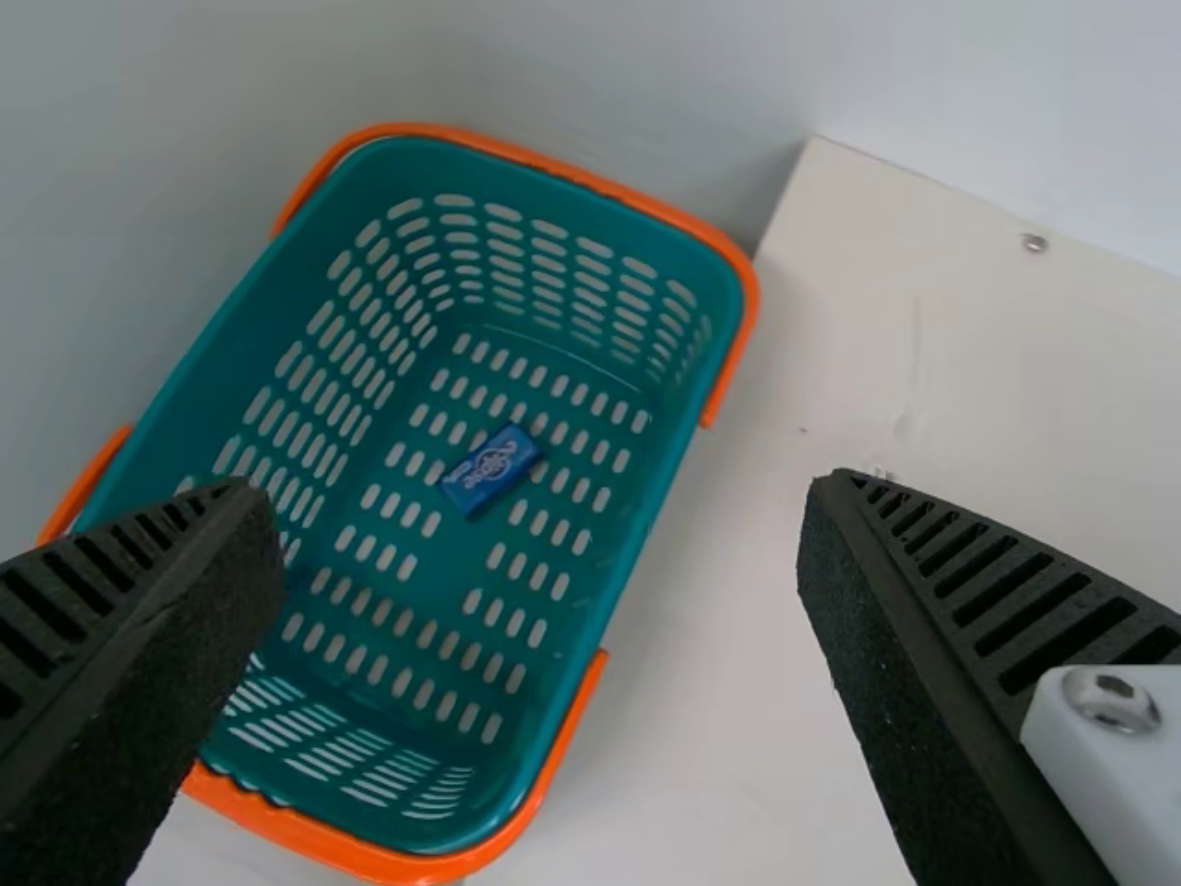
object length the blue box - 74 millimeters
the blue box real width - 39 millimeters
viewer distance to the blue box - 548 millimeters
